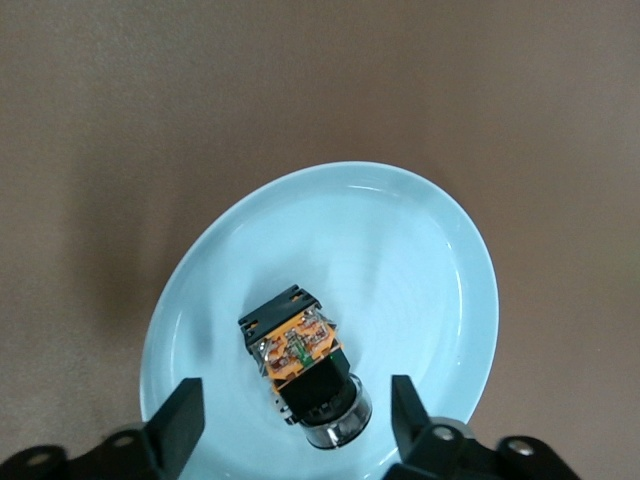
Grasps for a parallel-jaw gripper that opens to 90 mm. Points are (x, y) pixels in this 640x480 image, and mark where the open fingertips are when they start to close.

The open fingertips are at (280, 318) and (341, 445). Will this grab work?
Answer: No

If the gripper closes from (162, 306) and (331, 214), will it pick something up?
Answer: No

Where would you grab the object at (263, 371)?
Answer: [[243, 399], [350, 330]]

